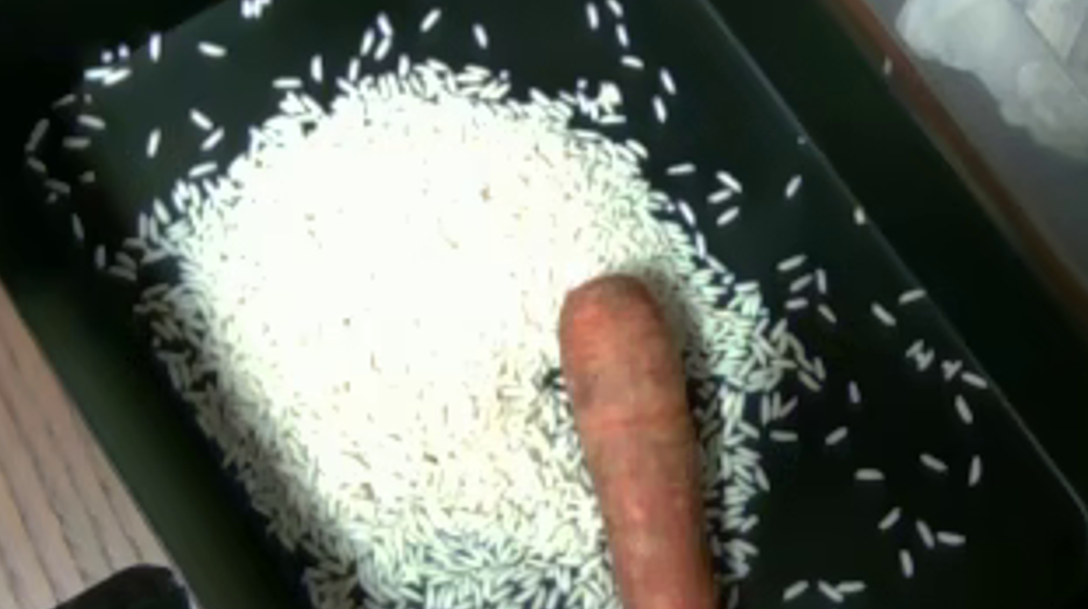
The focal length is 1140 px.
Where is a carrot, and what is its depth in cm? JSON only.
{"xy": [620, 355], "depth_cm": 25.7}
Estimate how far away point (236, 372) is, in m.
0.27
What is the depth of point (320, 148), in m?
0.29
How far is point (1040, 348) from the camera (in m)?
0.27
